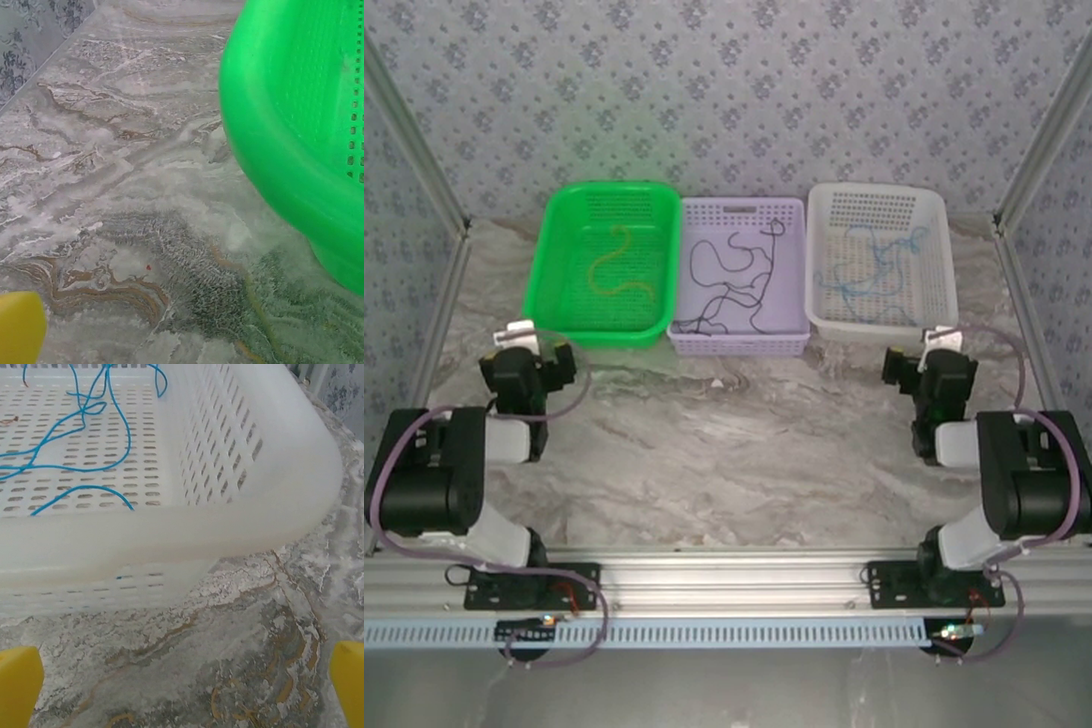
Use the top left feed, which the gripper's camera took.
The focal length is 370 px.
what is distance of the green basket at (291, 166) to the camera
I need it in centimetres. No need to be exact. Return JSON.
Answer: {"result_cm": 8}
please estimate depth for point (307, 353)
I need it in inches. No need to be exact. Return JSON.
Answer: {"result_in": 6}
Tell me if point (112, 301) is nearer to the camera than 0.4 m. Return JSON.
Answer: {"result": true}
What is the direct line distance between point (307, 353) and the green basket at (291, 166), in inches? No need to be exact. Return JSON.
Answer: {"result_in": 4}
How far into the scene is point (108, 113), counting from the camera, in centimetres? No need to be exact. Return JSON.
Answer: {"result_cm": 25}
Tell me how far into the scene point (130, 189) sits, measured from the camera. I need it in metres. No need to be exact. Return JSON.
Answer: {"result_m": 0.21}
